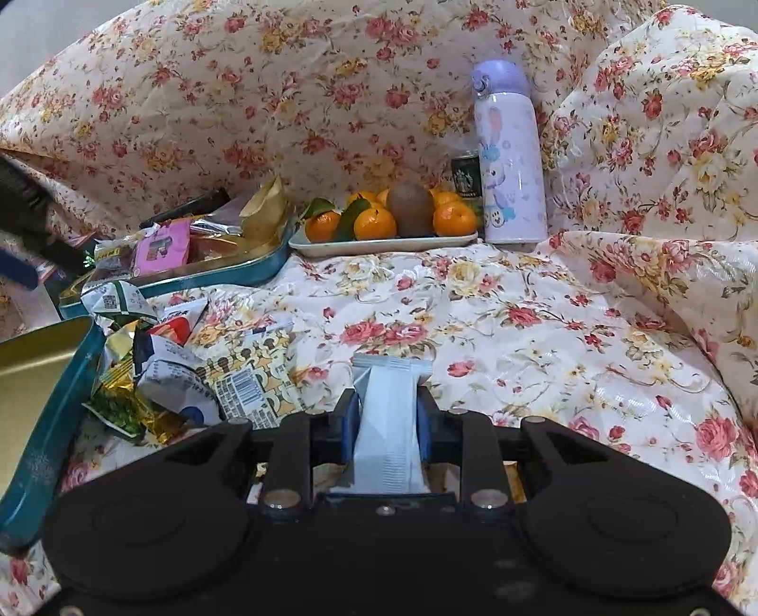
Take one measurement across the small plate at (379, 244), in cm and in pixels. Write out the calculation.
Actual size ≈ 16.8 cm
Opposite edges: (288, 242), (461, 247)
Size in pixels = sqrt((461 - 288)^2 + (247 - 242)^2) = 173 px
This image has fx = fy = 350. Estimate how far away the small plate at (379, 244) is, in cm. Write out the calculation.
Depth = focal length * actual size / size in pixels = 350 * 16.8 / 173 = 34.0 cm
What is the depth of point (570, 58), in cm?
28.9
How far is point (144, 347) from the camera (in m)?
0.155
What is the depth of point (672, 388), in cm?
14.0
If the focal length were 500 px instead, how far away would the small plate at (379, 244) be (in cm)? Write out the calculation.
Depth = focal length * actual size / size in pixels = 500 * 16.8 / 173 = 48.6 cm
